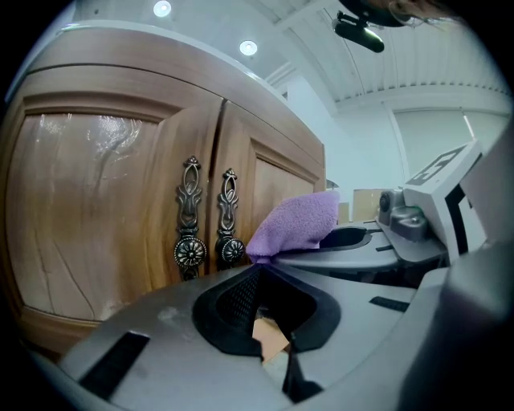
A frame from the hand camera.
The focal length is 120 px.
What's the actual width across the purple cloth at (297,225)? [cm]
4.4 centimetres
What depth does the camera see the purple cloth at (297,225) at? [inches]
3.8 inches
